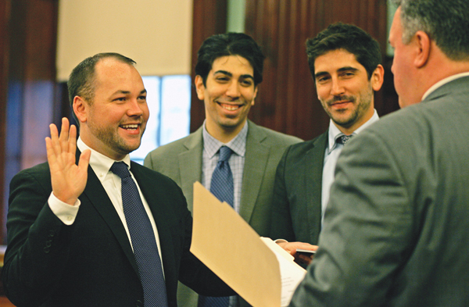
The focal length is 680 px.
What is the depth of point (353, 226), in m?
0.999
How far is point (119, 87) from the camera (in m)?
1.547
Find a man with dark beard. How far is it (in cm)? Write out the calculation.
Position in the image: (347, 115)
Edges: (286, 249), (359, 29)
Apparent size = √((359 − 286)² + (249 − 29)²) = 232 px
Real size ≈ 61.7 cm
Distance = focal length × real size / apparent size = 680 × 61.7 / 232 = 180.8 cm
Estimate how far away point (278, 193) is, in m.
1.827
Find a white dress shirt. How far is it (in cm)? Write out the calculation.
Position in the image: (110, 189)
Edges: (51, 194), (152, 215)
Apparent size = √((152 − 51)² + (215 − 194)²) = 103 px
Real size ≈ 23.0 cm
Distance = focal length × real size / apparent size = 680 × 23.0 / 103 = 151.8 cm
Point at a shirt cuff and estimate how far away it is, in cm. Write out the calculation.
Position in the image: (63, 209)
Edges: (48, 198), (75, 217)
Apparent size = √((75 − 48)² + (217 − 198)²) = 33 px
Real size ≈ 6.3 cm
Distance = focal length × real size / apparent size = 680 × 6.3 / 33 = 129.8 cm
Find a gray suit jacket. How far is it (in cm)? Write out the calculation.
Position in the image: (299, 192)
Edges: (291, 240), (308, 141)
Apparent size = √((308 − 291)² + (240 − 141)²) = 100 px
Real size ≈ 26.8 cm
Distance = focal length × real size / apparent size = 680 × 26.8 / 100 = 182.2 cm
